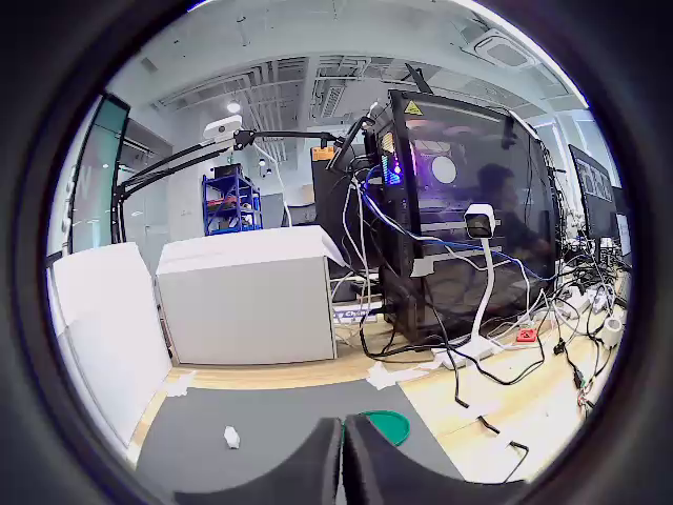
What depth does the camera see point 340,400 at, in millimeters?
384 millimeters.
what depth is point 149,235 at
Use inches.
132.1 inches.
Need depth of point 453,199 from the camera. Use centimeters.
47.9 centimeters.
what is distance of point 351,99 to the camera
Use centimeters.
386.0 centimeters.
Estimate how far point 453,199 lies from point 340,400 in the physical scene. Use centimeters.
37.8 centimeters.
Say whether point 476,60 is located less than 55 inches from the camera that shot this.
No.
